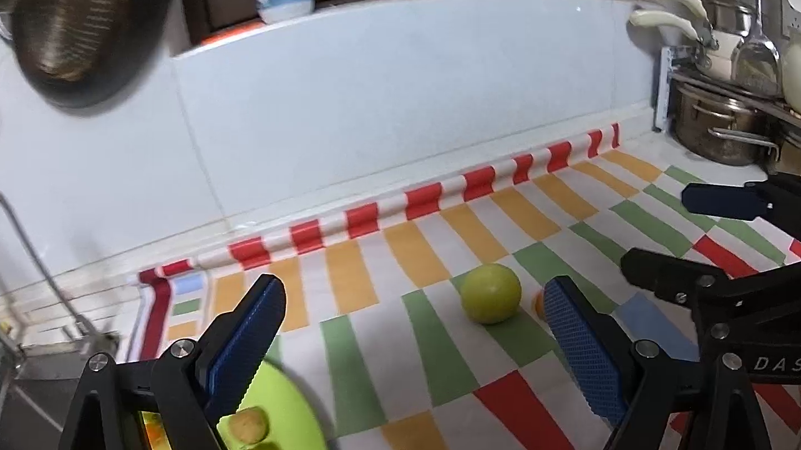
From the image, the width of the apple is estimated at 5.0 cm.
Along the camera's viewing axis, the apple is 24.7 cm out.
